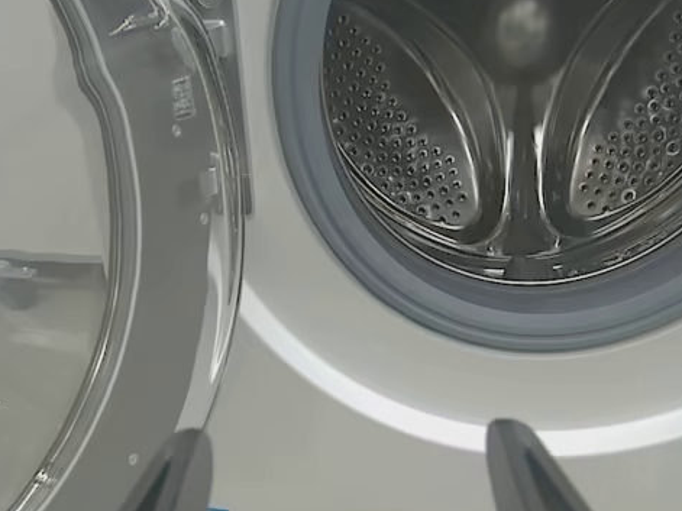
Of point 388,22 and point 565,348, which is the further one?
point 388,22

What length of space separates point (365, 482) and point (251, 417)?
0.103 m

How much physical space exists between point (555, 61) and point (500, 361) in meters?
0.381

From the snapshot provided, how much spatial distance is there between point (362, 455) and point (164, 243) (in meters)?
0.268

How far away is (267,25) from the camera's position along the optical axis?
43.7 cm

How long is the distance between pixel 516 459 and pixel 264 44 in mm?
388

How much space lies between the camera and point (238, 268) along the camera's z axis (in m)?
0.311

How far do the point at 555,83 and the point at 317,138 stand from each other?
392mm

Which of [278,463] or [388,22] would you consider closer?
[278,463]

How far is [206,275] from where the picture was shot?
319 millimetres

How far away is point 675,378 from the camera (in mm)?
483

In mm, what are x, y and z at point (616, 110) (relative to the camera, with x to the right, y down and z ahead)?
(280, -146, 756)

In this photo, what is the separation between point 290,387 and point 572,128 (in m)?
0.443

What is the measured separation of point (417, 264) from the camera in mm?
494

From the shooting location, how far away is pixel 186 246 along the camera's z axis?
1.063ft

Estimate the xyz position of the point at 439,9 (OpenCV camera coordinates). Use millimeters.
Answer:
(97, -243, 753)

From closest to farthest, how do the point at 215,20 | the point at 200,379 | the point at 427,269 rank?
the point at 200,379 < the point at 215,20 < the point at 427,269

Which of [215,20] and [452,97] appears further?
[452,97]

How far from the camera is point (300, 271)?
0.501 metres

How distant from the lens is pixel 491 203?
32.01 inches

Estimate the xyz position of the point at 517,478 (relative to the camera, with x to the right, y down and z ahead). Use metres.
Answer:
(0.023, 0.029, 0.089)

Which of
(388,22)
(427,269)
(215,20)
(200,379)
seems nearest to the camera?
(200,379)

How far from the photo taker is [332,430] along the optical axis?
1.709 ft
